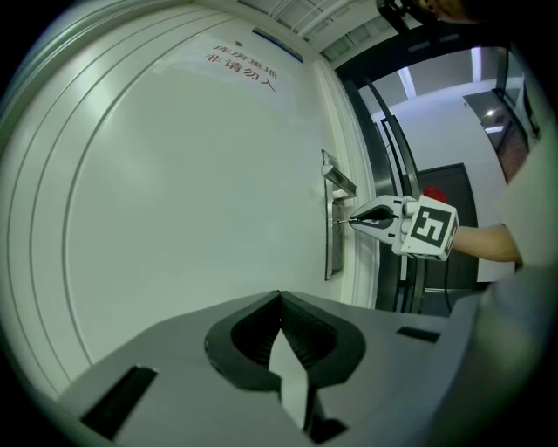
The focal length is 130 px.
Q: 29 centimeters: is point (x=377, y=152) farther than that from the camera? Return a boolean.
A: true
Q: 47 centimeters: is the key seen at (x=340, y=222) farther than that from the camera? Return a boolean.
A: false
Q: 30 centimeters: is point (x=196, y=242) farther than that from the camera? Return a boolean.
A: false
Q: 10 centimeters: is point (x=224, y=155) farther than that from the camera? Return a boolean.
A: true
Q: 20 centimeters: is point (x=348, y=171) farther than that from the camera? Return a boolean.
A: true
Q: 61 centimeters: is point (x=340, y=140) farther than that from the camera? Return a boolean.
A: false
